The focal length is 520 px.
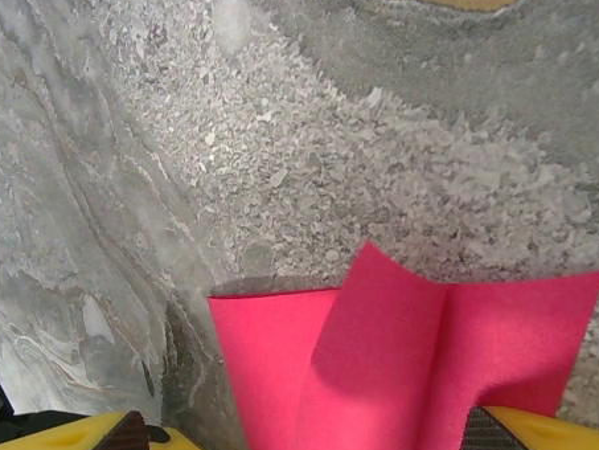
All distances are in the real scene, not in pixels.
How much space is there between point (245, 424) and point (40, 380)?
0.517ft

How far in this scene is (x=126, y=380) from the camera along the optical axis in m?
0.185

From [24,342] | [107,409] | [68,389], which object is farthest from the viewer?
[24,342]

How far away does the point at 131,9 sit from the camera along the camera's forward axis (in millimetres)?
133

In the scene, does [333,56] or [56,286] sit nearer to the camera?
[333,56]

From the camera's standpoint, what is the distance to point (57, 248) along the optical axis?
199 millimetres

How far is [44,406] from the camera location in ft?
0.836

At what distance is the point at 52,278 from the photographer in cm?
20.8

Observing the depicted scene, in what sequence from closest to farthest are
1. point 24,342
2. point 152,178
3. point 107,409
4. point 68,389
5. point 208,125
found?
1. point 208,125
2. point 152,178
3. point 107,409
4. point 68,389
5. point 24,342

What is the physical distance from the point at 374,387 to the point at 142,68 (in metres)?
0.098

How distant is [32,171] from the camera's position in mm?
198

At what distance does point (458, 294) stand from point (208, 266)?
0.229ft

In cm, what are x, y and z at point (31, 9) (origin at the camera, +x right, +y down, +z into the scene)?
(-8.8, -7.0, 16.9)

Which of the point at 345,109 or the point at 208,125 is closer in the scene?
the point at 345,109

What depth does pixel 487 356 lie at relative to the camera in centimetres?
8.8

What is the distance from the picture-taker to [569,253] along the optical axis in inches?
2.99

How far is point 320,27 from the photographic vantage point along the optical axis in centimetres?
9.6

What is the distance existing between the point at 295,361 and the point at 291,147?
5.0cm

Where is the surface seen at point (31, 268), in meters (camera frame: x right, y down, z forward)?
(-0.116, 0.019, 0.222)

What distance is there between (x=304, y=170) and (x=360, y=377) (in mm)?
43

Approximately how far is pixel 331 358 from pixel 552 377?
43mm

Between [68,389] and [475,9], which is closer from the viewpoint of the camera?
[475,9]

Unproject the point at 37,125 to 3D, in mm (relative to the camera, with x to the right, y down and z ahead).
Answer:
(-94, -36, 185)
